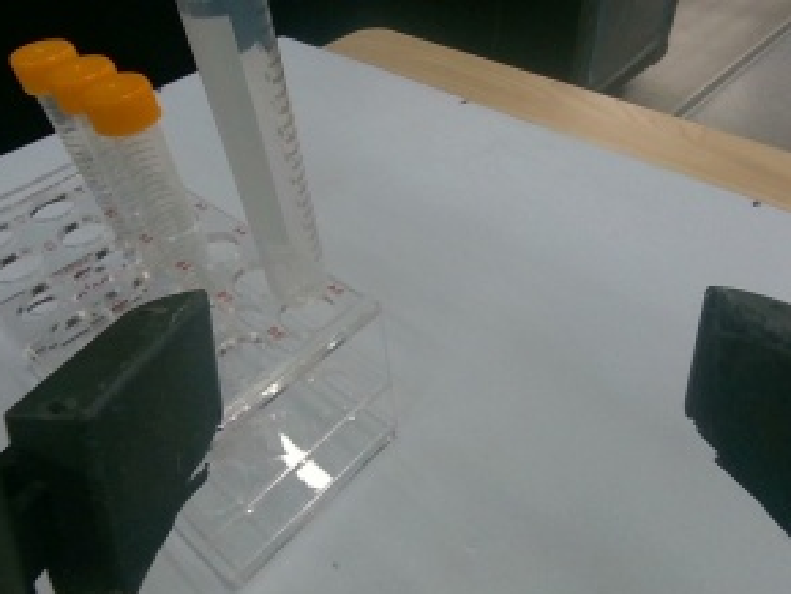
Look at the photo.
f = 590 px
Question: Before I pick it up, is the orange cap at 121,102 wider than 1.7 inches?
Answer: No

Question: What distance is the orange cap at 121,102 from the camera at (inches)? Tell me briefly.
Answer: 6.8 inches.

